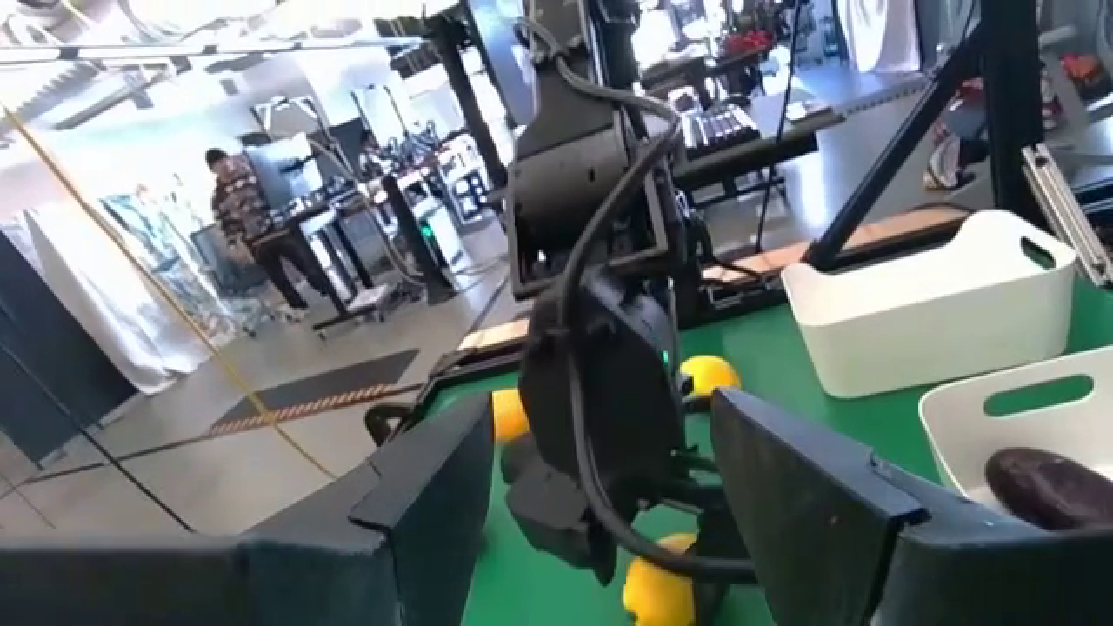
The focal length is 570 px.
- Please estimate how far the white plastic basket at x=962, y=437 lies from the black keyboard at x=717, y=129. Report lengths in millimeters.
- Approx. 1092 mm
